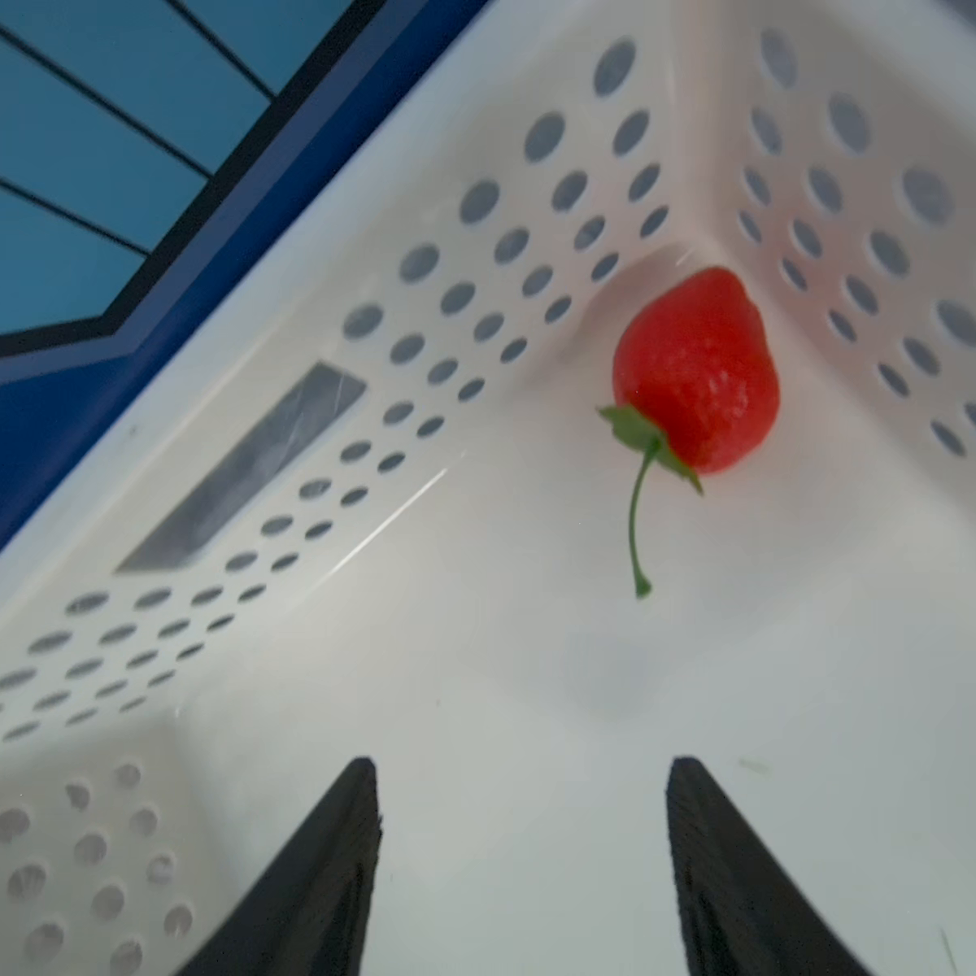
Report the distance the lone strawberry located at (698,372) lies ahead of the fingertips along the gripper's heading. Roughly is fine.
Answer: Approximately 0.05 meters
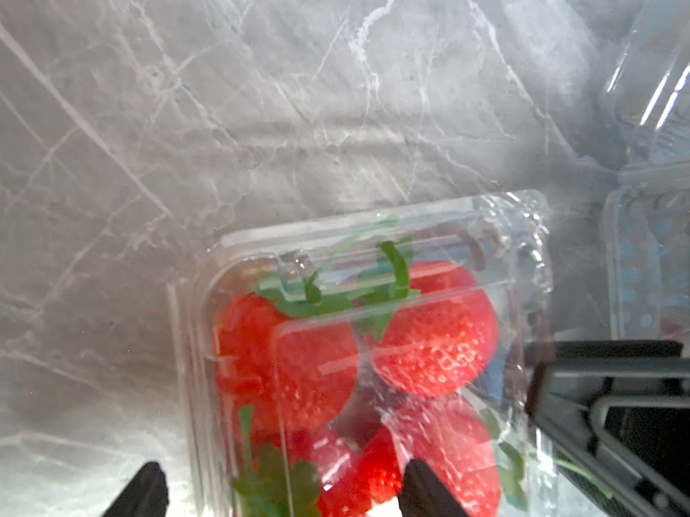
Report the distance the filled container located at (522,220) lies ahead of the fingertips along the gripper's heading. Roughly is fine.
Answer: Approximately 0.10 meters
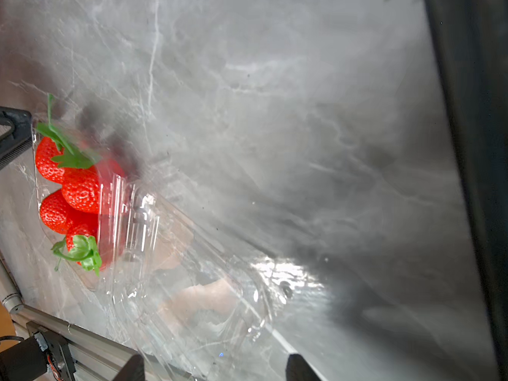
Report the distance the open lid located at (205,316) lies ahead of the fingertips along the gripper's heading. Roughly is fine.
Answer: Approximately 0.06 meters
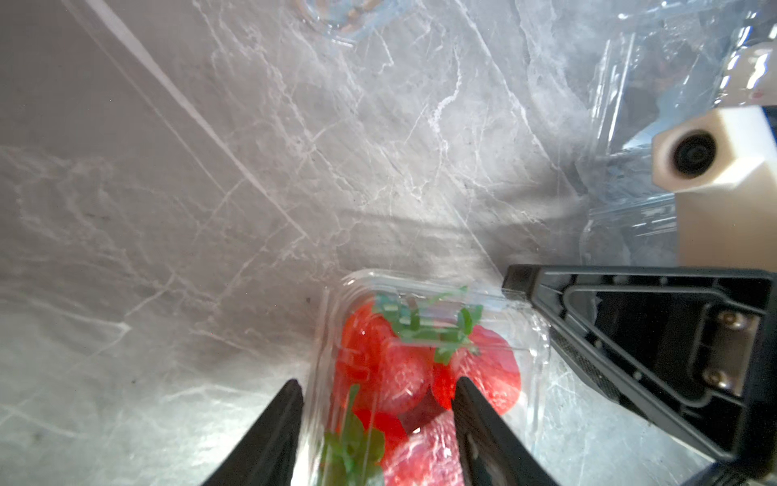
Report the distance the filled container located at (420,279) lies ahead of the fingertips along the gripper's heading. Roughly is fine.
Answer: Approximately 0.05 meters
